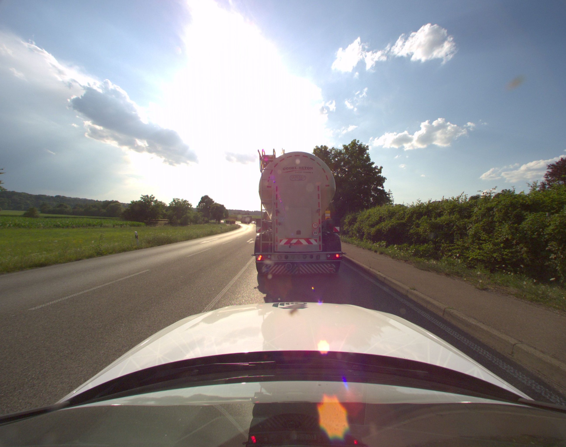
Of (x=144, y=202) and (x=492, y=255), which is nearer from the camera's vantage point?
(x=492, y=255)

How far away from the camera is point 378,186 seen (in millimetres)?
25661

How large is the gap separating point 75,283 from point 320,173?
7.17 m

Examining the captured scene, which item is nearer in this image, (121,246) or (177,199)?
(121,246)

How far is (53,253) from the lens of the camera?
335 inches

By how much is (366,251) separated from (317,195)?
5815 mm

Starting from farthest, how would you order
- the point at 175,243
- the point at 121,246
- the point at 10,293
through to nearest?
the point at 175,243
the point at 121,246
the point at 10,293

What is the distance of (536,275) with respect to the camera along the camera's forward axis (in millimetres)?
4678

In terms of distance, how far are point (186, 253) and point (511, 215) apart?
1232 centimetres

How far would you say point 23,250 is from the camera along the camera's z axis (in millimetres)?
10401

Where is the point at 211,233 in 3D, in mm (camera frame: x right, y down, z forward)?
(-9742, 1468, 27360)

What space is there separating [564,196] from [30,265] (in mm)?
15772

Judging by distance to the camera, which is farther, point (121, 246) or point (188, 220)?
point (188, 220)

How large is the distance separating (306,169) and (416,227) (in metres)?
6.12

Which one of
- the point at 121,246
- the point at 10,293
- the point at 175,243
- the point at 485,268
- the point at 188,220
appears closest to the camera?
the point at 10,293

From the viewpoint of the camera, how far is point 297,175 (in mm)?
6267

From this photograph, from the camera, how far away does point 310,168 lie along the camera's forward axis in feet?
20.6

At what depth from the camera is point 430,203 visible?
941cm

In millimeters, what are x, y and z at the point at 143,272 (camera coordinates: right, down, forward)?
(-4463, 1555, 6571)

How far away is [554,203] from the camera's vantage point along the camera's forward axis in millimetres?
5050

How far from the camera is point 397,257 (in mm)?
8061

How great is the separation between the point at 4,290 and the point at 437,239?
1215cm

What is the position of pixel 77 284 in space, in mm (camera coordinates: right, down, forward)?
(-5305, 1557, 5357)
